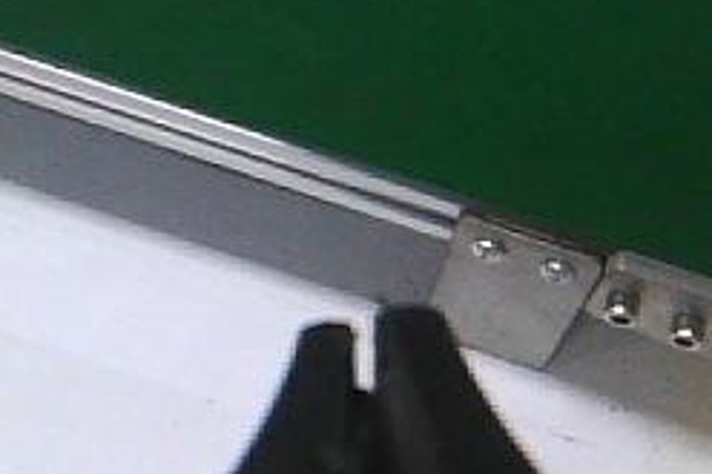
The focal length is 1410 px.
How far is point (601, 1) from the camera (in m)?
0.341
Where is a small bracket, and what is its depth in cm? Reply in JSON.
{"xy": [512, 291], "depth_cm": 32.8}
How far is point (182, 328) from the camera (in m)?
0.361
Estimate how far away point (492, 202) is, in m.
0.310
